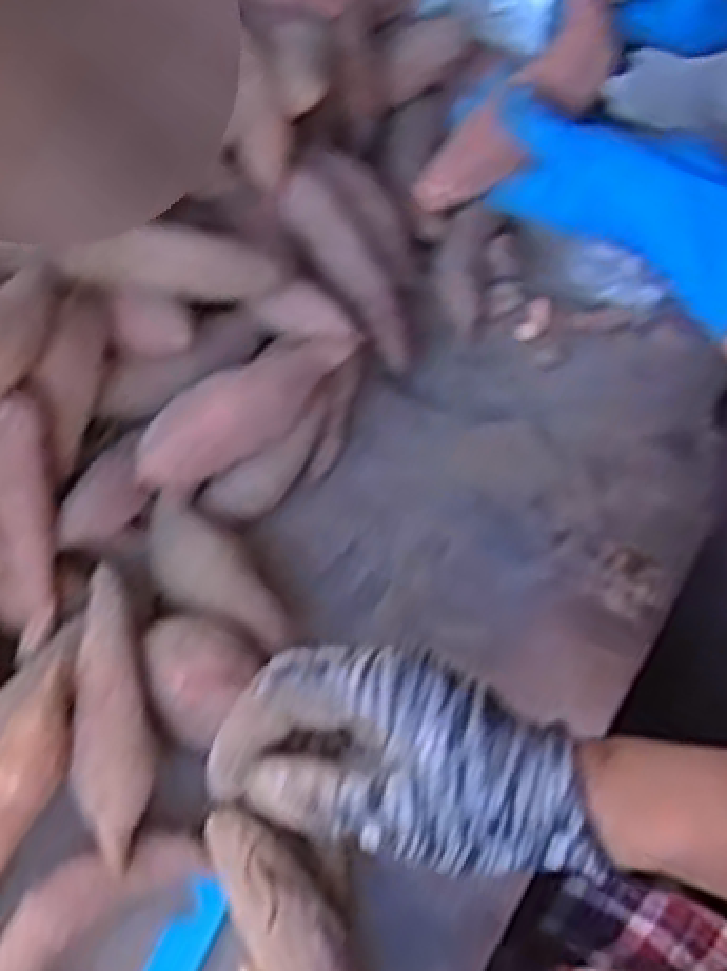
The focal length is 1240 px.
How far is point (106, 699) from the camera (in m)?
0.529
